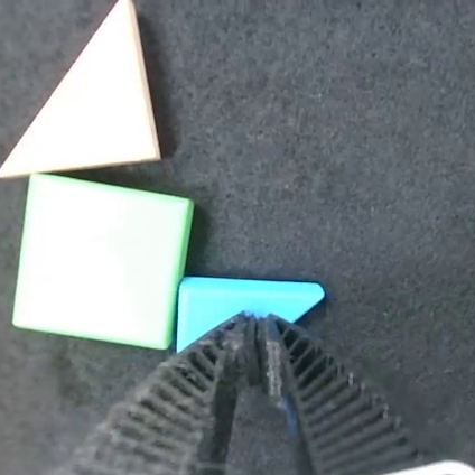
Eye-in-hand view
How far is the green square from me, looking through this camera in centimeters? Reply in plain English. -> It's 11.8 cm away.
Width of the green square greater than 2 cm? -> Yes
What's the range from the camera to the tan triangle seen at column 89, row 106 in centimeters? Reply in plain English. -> 11.7 cm, roughly.
